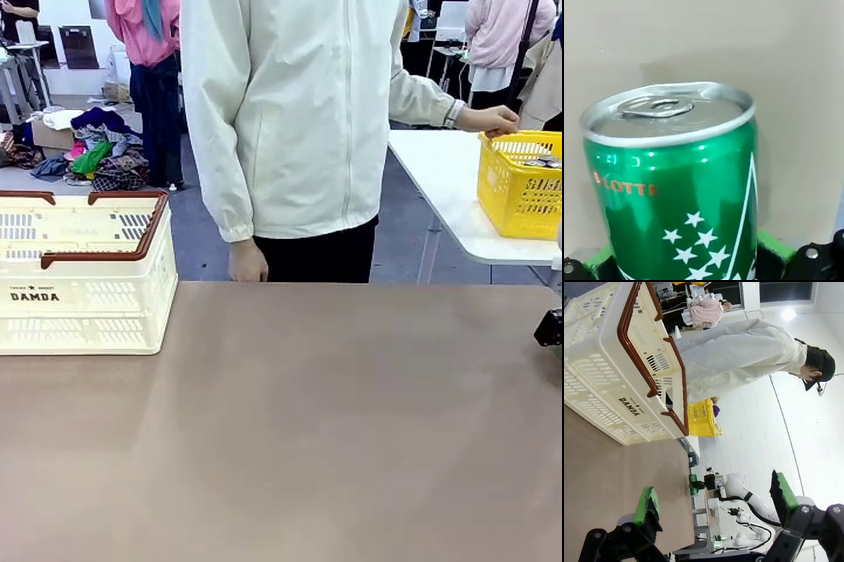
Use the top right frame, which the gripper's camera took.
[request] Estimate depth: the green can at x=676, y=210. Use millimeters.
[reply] about 87 mm
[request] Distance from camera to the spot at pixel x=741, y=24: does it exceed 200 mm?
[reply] no
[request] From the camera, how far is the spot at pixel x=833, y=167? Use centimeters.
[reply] about 15.6 cm
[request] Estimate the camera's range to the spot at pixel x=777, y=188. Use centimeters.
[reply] about 16.1 cm
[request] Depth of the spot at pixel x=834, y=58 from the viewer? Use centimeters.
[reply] about 13.1 cm
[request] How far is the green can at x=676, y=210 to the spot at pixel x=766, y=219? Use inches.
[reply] about 3.9 in
